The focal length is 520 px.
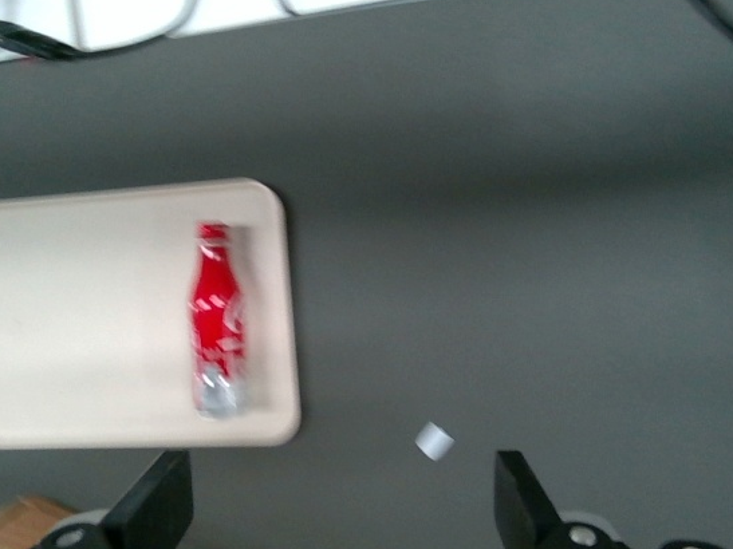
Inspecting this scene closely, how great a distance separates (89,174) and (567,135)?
481 millimetres

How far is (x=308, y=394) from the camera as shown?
1.742ft

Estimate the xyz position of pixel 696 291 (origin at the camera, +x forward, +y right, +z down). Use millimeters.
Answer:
(482, 312, 16)

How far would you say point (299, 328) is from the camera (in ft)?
1.729

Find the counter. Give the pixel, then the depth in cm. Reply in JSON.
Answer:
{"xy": [538, 229], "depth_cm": 49.6}

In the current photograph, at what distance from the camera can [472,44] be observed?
0.484 metres

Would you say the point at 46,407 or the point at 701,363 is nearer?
the point at 701,363

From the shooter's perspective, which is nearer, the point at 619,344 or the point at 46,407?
the point at 619,344

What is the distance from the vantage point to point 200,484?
54.4cm

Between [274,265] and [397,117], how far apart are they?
0.624 ft

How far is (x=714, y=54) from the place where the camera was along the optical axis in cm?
45.9

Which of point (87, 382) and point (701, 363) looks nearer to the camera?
point (701, 363)

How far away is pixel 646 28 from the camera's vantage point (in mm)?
465

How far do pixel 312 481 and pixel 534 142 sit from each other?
40.7 cm

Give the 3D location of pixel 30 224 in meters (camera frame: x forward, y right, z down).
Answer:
(0.548, -0.358, -0.054)

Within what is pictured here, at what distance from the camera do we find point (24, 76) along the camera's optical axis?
1.759ft

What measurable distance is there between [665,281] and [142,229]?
1.720 ft

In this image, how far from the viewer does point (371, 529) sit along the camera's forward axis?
0.533 metres
